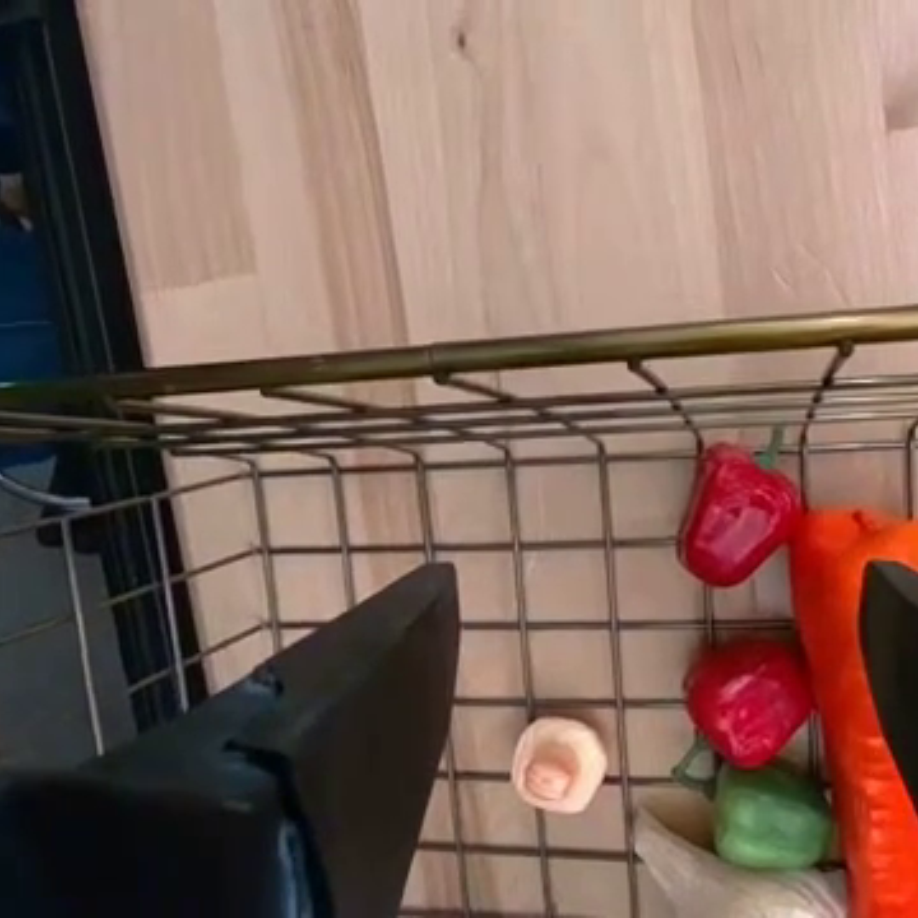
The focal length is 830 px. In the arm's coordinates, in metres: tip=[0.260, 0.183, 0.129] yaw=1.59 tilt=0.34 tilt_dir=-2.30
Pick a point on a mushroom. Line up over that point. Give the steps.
Mushroom: pixel (554, 761)
Spot straight below the gripper: (736, 475)
Error right in the picture ≈ -0.053 m
Error up in the picture ≈ -0.091 m
Picture right, in the arm's axes = (cos(yaw), sin(yaw)) = (cos(1.59), sin(1.59)) = (-0.019, 1.000)
Picture up, in the arm's axes = (-sin(yaw), cos(yaw)) = (-1.000, -0.019)
Move = error right × picture right + error up × picture up = -0.053 × (-0.019, 1.000) + (-0.091) × (-1.000, -0.019) = (0.092, -0.051) m
Target = tip + move = (0.260, 0.183) + (0.092, -0.051) = (0.352, 0.132) m
Length of the move = √(0.092² + (-0.051)²) = 0.105 m
Lined up before the move (within 0.02 m)? 0.105 ≥ 0.02, so no
